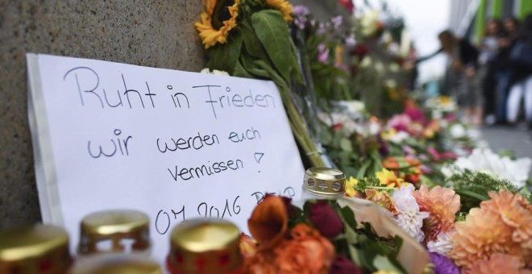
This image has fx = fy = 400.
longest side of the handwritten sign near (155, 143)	318 mm.
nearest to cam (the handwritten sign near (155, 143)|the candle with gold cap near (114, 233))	The candle with gold cap.
